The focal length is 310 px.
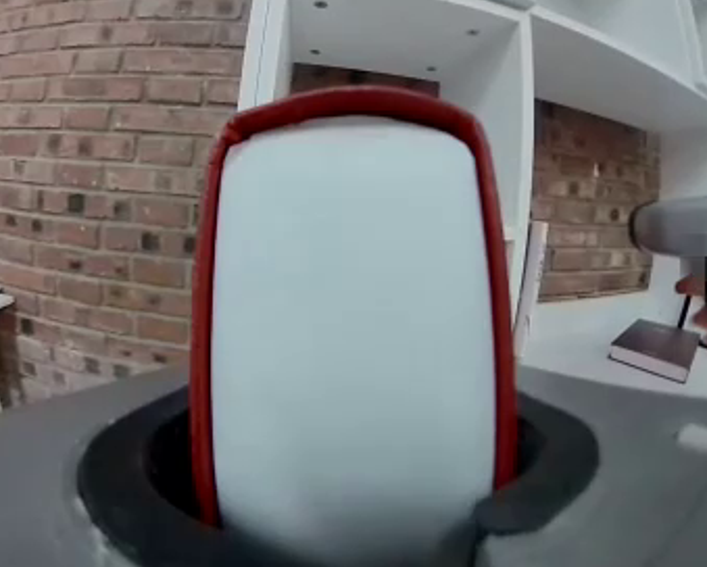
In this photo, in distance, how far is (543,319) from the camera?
629 millimetres

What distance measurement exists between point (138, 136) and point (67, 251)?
292 mm

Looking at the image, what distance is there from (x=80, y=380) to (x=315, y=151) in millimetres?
873

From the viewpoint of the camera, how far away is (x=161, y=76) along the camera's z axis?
0.448 metres

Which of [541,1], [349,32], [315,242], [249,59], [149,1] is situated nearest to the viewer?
[315,242]

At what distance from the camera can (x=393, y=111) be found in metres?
0.066

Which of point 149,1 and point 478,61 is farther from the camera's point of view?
point 149,1

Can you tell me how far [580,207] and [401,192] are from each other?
32.66 inches

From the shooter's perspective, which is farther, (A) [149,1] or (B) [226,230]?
(A) [149,1]

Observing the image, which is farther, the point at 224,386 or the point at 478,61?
the point at 478,61

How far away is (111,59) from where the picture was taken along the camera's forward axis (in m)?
0.416

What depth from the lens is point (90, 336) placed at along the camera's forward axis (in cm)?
58.2

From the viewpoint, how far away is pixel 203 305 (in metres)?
0.065

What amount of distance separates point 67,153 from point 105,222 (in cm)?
16.8

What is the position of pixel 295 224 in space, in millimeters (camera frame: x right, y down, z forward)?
(-12, -12, 62)

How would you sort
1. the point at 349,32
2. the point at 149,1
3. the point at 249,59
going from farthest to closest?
the point at 149,1 → the point at 349,32 → the point at 249,59

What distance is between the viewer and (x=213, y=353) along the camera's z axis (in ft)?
0.213

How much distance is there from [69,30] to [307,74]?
54.4 centimetres

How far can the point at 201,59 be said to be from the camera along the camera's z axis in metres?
0.451

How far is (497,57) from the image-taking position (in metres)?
0.293

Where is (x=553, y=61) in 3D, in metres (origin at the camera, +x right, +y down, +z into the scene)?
(0.310, -0.313, 0.348)

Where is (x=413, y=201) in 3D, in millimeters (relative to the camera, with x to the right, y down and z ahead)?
(13, -17, 63)

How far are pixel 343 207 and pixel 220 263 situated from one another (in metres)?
0.029
